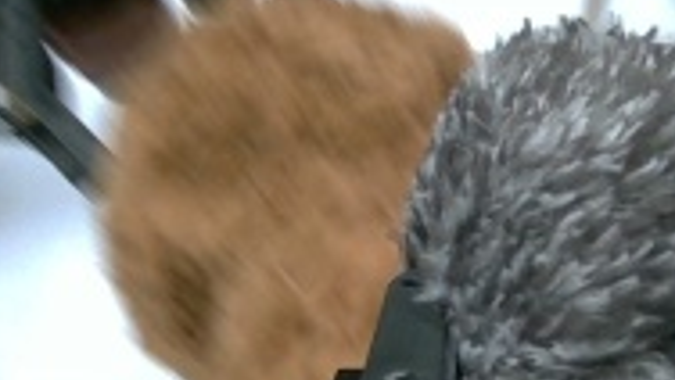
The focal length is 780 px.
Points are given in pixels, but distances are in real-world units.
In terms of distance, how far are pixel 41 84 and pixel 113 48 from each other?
0.064m

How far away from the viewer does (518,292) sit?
0.078 metres

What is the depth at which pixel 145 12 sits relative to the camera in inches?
12.39

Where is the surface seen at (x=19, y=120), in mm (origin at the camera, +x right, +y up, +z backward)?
(-91, 20, -250)

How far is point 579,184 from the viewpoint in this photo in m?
0.080

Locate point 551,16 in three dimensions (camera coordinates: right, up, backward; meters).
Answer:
(0.118, 0.096, -0.427)

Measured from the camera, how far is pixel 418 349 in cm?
7.6

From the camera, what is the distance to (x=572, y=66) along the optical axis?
0.090 meters

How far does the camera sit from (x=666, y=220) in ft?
0.254

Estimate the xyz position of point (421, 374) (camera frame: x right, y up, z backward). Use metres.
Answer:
(0.008, -0.017, -0.072)

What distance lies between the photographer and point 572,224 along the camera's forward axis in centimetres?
7.8

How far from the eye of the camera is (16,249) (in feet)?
1.315

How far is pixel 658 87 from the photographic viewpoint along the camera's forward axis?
0.086 m
